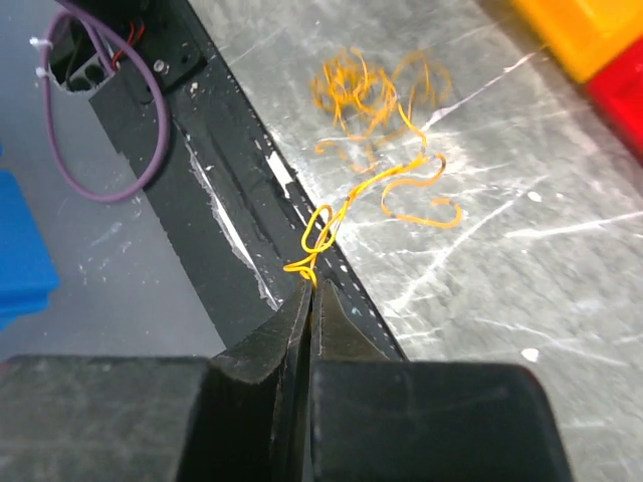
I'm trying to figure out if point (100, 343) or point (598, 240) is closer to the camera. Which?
point (598, 240)
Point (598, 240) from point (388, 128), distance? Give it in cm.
16.2
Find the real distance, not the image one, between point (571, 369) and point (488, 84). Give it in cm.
20.2
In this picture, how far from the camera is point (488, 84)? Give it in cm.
28.1
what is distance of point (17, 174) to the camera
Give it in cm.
38.1
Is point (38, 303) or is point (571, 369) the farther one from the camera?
point (38, 303)
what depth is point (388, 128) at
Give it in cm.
29.7
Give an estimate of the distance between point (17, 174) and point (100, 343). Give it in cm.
19.1
